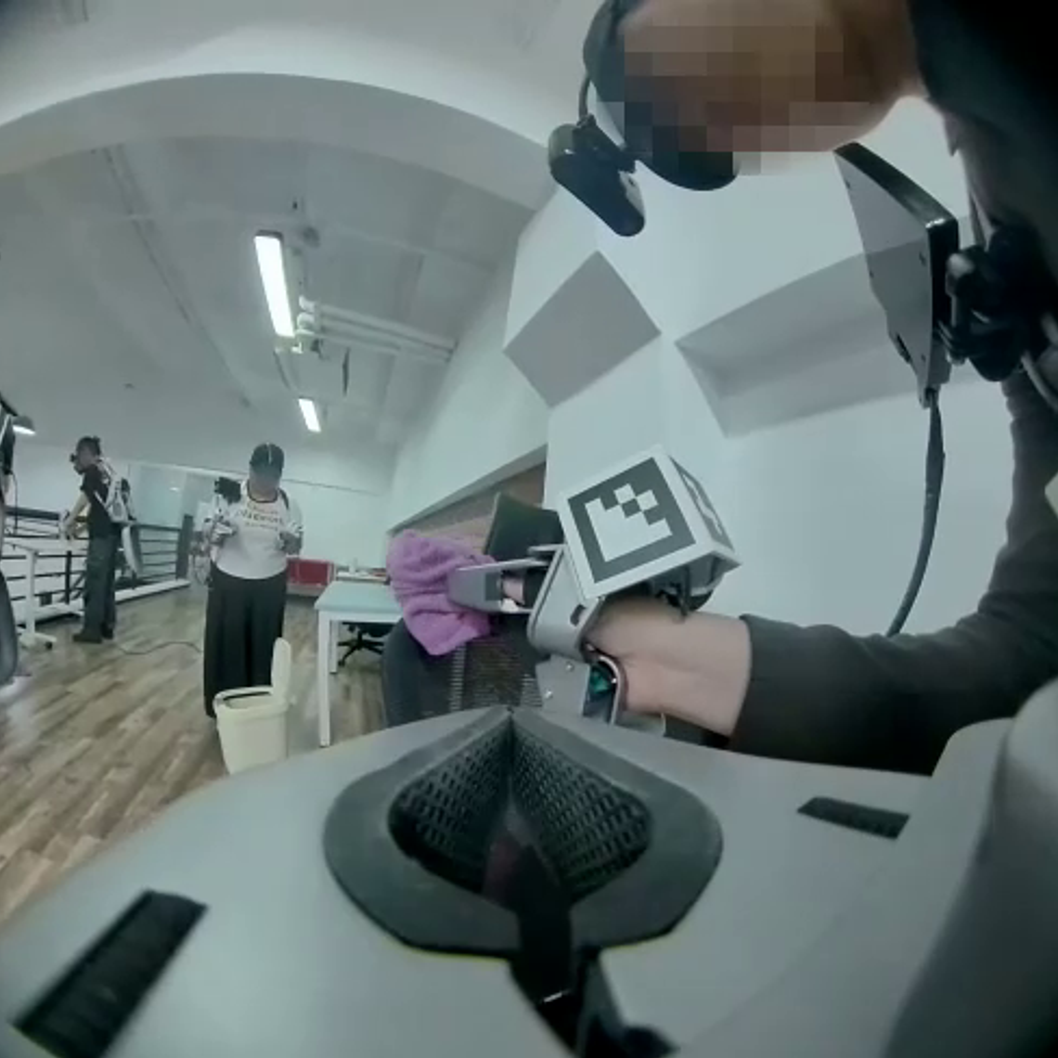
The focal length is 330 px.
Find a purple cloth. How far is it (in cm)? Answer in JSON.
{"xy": [417, 560], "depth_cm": 23.4}
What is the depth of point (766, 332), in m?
0.446
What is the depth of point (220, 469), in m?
4.035
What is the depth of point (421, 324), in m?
2.634
